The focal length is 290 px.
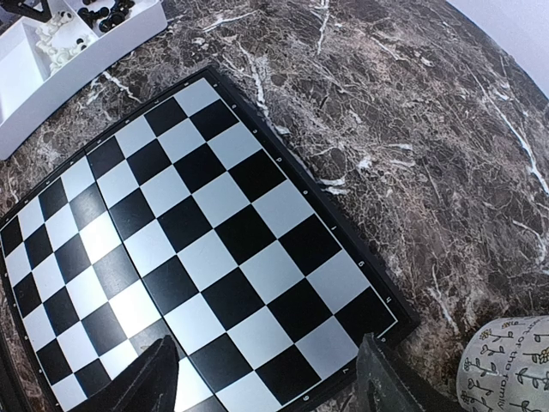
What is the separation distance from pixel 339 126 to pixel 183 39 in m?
0.206

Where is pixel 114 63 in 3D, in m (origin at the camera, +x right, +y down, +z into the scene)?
(-0.178, -0.167, 0.286)

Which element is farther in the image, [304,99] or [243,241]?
[304,99]

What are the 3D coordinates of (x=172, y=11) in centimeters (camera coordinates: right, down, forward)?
(-12.2, -25.5, 31.4)

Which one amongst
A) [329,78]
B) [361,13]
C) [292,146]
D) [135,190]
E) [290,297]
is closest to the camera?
[290,297]

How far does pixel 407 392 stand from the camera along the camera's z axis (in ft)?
0.188

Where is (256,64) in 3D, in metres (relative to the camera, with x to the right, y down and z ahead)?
(-0.010, -0.141, 0.271)

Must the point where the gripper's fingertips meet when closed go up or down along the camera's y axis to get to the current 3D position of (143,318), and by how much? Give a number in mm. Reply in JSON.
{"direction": "down", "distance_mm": 26}

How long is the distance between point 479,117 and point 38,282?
17.70 inches

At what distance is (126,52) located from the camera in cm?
28.8

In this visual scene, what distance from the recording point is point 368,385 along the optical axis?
0.275 feet

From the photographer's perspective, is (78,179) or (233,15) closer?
(78,179)

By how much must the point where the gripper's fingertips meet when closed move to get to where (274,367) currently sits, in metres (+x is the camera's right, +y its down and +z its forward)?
(0.004, 0.052, 0.077)

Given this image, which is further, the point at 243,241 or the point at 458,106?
the point at 458,106

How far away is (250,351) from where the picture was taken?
0.174 meters

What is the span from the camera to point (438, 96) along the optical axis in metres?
0.254

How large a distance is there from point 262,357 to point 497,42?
502mm

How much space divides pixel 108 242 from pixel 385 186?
22.2 cm

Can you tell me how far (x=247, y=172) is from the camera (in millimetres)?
214

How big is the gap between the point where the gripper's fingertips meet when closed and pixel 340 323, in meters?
0.100

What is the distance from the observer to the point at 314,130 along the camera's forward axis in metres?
0.243

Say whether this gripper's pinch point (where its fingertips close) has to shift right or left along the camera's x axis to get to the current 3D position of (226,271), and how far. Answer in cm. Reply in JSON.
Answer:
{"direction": "left", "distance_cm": 2.7}

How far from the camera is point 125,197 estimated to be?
0.212m

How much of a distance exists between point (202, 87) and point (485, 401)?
330 mm

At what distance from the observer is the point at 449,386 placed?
17.0cm

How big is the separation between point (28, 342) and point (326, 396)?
24.1 centimetres

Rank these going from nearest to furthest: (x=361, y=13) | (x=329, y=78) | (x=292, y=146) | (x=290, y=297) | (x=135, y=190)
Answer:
(x=290, y=297) → (x=135, y=190) → (x=292, y=146) → (x=329, y=78) → (x=361, y=13)
